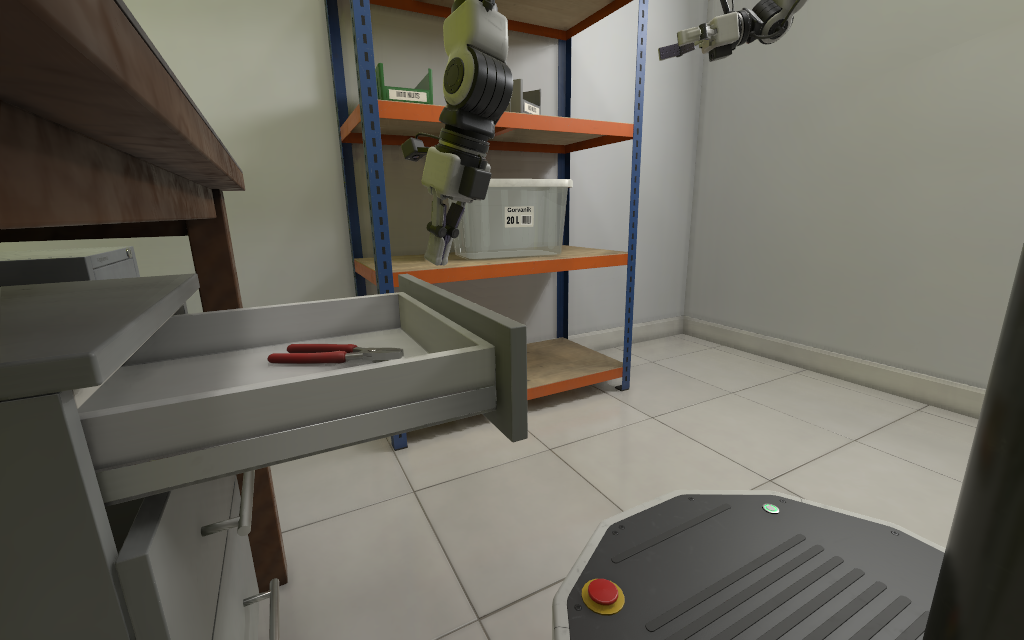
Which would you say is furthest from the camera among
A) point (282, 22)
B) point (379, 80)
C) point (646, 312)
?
point (646, 312)

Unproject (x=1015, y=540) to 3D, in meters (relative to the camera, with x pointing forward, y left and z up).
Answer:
(0.226, -0.260, -0.114)

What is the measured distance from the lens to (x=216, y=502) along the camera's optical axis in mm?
531

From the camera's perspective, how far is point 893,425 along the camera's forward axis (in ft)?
4.522

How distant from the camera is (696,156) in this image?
2.212m

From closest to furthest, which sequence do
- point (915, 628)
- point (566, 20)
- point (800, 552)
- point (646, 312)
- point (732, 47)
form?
point (915, 628) < point (800, 552) < point (732, 47) < point (566, 20) < point (646, 312)

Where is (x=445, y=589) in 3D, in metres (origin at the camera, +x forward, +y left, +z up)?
(0.812, 0.123, -0.499)

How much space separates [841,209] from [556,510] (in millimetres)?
1589

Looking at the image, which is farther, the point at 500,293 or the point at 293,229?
the point at 500,293

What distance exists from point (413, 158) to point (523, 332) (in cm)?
35.5

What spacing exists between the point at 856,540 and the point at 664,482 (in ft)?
1.848

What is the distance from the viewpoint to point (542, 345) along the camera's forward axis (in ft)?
6.319

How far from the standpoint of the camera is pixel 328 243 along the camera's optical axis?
1503mm

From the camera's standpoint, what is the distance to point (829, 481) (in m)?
1.105

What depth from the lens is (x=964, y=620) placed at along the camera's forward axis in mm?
251

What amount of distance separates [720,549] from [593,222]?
5.333ft

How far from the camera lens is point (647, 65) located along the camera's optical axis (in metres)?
1.965

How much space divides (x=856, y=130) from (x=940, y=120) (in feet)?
0.775

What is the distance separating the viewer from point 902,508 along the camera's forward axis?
1.003 metres

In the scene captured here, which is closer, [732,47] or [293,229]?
[732,47]

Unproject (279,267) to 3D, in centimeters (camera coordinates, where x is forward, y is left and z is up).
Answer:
(144.8, 76.7, 17.3)

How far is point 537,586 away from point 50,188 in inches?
34.39

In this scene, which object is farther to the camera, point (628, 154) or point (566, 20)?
point (628, 154)
